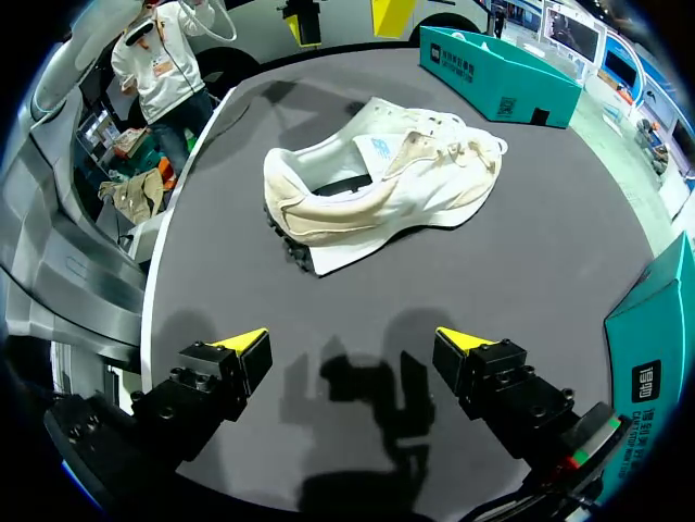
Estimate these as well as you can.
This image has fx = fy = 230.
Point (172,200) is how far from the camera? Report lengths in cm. 35.1 centimeters
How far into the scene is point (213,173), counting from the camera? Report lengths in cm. 35.5 centimeters
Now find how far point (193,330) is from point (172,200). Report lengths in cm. 29.2 centimeters
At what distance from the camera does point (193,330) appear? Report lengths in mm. 219 millimeters
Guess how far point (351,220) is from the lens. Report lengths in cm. 18.2 centimeters
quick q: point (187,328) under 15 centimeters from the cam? Nope
